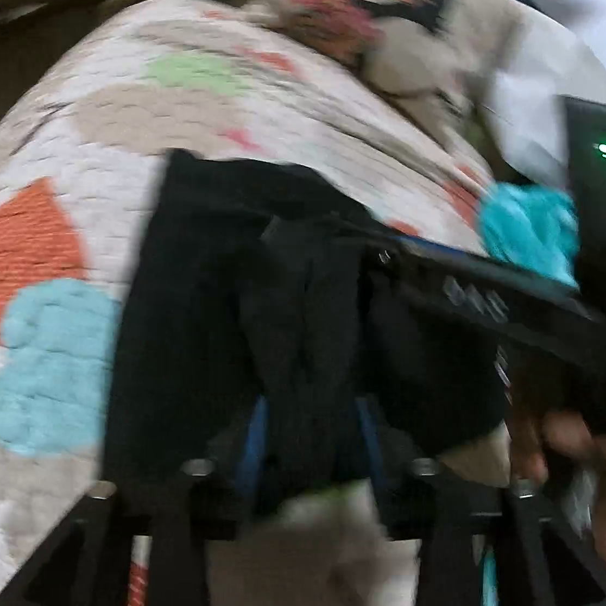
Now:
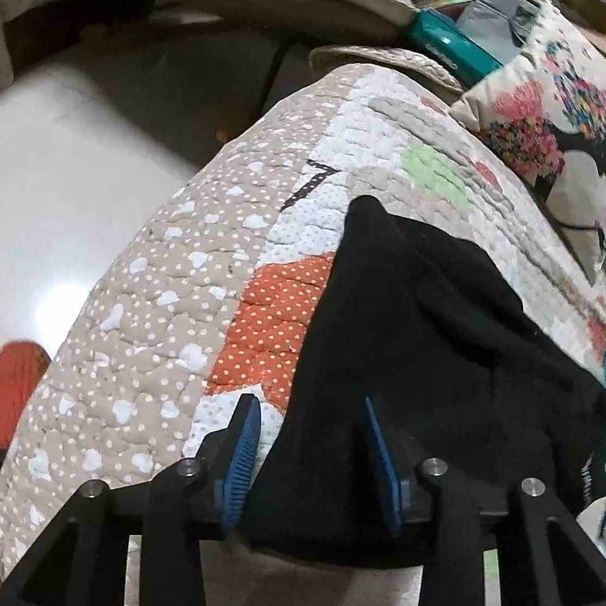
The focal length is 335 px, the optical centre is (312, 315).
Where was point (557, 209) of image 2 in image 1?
[385, 81]
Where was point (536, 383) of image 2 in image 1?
[307, 241]
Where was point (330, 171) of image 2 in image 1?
[60, 107]
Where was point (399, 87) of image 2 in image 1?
[179, 9]
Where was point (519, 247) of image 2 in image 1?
[322, 120]
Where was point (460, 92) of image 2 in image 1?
out of view
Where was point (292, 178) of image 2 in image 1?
[25, 128]
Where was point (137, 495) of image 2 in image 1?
on the gripper
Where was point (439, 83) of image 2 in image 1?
out of view
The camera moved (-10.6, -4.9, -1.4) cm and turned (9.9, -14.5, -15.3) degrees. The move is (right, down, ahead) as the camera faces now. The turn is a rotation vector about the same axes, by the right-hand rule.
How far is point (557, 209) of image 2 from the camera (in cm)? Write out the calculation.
Match in image 1: (385, 81)
Lens distortion: too large to triangulate
Depth by eye: about 39.4 cm
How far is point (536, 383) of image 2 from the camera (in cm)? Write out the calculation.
Match in image 1: (307, 241)
Lens distortion: too large to triangulate
Depth by eye: about 18.8 cm
